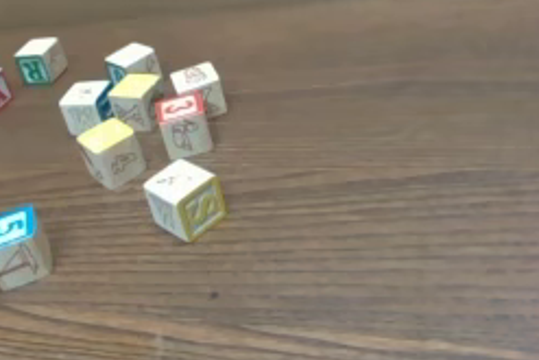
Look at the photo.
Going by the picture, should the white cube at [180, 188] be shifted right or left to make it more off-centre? left
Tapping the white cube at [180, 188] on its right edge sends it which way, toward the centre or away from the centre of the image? away from the centre
